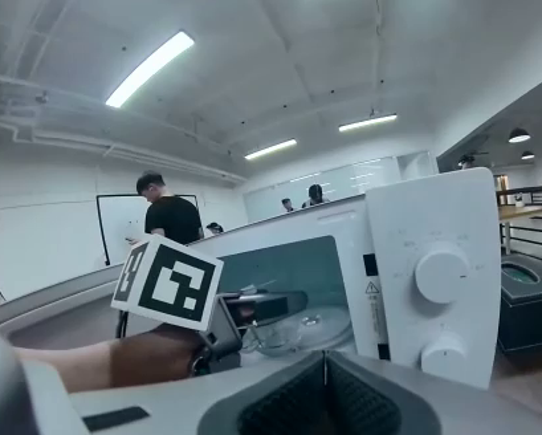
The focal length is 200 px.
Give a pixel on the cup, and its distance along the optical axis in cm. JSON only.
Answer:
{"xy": [289, 330], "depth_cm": 30.8}

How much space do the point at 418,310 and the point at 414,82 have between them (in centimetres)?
551.1

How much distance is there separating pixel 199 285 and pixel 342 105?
17.544 feet

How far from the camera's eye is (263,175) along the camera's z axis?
584.7 centimetres

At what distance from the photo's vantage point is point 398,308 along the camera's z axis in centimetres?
12.5

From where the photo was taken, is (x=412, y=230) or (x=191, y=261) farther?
(x=191, y=261)

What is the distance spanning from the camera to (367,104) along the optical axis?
433.6 cm

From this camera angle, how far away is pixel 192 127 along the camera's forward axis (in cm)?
463.6

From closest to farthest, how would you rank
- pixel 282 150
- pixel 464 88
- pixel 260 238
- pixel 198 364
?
pixel 198 364 → pixel 260 238 → pixel 464 88 → pixel 282 150

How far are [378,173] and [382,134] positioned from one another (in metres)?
1.044

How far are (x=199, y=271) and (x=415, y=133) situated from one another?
19.537 ft

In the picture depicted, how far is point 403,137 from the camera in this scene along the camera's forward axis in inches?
172.17

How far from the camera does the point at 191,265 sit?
0.168 meters

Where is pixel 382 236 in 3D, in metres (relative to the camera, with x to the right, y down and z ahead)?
(0.083, 0.013, 0.135)

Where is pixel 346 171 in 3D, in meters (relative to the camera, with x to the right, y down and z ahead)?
(1.887, -1.235, 4.937)

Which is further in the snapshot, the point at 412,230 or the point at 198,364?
the point at 198,364

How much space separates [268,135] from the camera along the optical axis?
17.795ft

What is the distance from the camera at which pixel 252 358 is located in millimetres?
285
